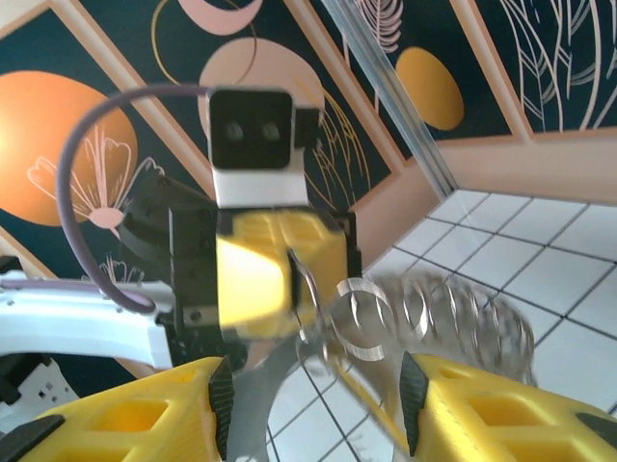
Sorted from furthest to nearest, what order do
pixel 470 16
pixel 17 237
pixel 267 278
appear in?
pixel 17 237, pixel 470 16, pixel 267 278

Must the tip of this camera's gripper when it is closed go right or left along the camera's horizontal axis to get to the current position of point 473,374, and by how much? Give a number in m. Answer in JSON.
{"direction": "right", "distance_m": 0.031}

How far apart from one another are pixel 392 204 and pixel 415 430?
2.700ft

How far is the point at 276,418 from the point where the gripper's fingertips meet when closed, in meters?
0.593

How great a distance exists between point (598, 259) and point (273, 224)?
50.8 centimetres

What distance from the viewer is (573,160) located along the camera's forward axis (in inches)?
22.72

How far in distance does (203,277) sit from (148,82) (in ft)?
2.018

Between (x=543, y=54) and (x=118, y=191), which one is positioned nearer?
(x=543, y=54)

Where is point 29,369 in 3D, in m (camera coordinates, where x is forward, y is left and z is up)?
(0.378, 0.279, -0.135)

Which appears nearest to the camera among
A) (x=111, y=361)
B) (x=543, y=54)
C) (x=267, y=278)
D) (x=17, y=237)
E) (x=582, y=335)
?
(x=267, y=278)

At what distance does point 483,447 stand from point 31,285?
374 mm

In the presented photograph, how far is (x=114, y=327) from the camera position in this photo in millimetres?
306

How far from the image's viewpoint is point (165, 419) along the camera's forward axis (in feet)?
0.206

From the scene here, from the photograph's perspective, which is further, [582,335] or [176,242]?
[582,335]

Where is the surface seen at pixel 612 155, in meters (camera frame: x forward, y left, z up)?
(0.518, -0.419, 0.110)

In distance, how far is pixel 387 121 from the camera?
0.839 m

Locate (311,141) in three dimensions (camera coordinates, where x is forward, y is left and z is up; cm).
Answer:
(20.4, -0.2, 5.0)

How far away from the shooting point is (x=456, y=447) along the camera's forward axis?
0.202ft

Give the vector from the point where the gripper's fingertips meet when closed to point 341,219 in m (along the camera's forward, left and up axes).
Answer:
(0.124, -0.017, 0.043)

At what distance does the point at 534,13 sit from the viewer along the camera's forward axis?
0.477 m

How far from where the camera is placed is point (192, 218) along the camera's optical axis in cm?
18.9

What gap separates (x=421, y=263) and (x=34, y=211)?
0.702 m

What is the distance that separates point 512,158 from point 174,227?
2.202 ft

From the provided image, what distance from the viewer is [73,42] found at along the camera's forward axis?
0.635m

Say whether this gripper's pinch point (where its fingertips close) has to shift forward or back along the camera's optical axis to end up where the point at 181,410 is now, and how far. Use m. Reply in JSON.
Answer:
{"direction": "back", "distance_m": 0.028}

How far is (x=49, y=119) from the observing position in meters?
0.643

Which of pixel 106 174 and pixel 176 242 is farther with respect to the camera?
pixel 106 174
